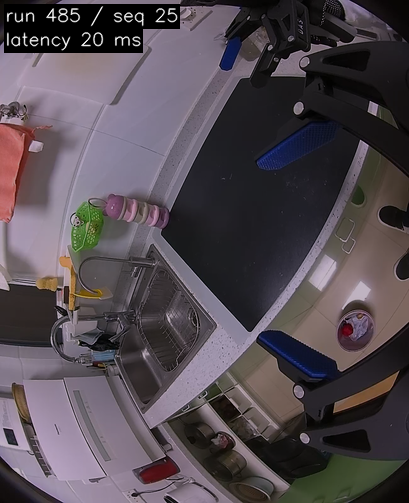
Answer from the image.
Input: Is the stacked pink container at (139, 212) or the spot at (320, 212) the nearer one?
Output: the spot at (320, 212)
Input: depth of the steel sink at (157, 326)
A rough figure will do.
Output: 77 cm
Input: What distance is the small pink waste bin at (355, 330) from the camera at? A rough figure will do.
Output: 72 cm
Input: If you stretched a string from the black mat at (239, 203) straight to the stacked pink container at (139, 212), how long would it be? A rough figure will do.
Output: 31 cm
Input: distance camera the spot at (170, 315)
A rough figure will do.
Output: 80 cm
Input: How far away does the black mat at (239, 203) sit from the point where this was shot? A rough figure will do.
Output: 44 cm
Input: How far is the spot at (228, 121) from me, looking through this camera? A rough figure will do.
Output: 50 cm
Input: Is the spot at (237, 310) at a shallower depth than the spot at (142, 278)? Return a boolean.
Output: true
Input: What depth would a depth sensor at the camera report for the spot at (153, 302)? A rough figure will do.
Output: 73 cm
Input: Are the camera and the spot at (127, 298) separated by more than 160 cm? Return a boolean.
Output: false
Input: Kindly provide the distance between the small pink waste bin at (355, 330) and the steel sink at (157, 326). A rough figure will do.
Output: 99 cm
